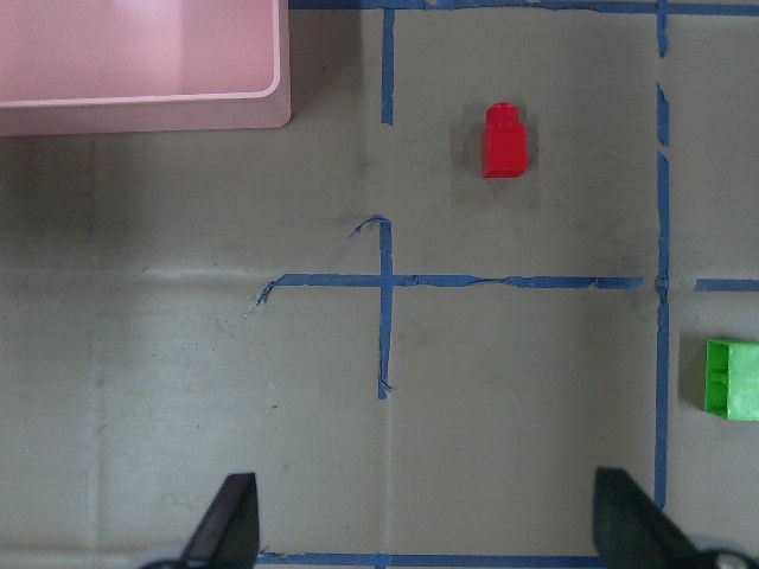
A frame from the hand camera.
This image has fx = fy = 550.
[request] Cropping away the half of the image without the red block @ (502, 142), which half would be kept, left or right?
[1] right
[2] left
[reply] 1
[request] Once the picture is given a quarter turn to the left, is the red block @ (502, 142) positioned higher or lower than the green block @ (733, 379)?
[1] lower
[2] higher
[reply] 1
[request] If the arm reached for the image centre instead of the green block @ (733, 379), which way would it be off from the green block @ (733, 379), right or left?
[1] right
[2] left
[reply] 2
